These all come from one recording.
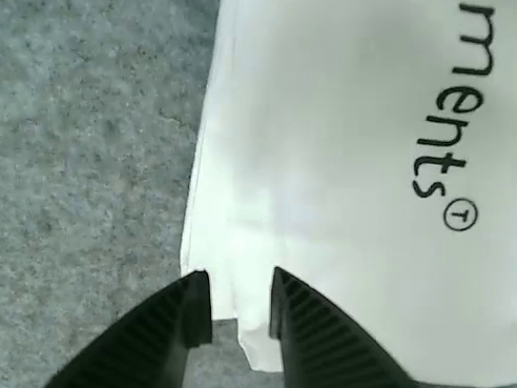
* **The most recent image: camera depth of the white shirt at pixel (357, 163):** 0.166 m.
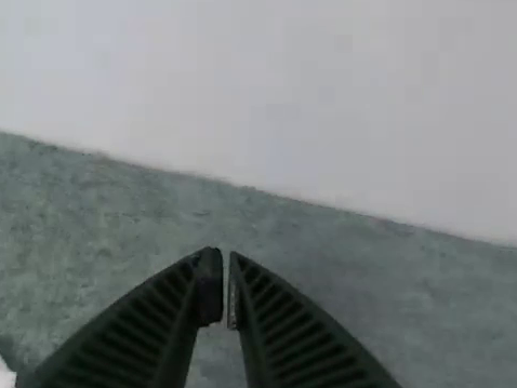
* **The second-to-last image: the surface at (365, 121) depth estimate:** 0.163 m.
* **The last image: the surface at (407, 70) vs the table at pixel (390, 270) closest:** The surface at (407, 70).
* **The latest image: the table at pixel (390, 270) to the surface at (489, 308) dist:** 0.106 m.
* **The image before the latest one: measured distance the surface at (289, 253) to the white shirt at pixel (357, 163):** 0.039 m.
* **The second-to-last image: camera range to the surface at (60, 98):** 0.154 m.
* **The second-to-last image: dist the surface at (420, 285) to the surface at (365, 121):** 0.064 m.
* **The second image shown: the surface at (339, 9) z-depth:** 0.343 m.
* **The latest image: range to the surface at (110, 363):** 0.088 m.
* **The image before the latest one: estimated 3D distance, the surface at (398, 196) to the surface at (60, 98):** 0.119 m.
